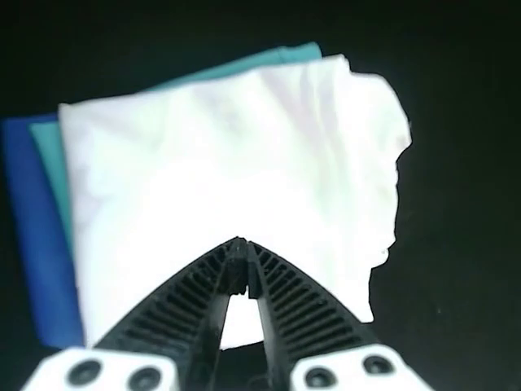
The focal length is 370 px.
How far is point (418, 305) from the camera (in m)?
0.255
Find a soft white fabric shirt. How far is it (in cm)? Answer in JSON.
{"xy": [275, 156], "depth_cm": 24.3}
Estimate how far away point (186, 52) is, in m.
0.252
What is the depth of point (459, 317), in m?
0.258
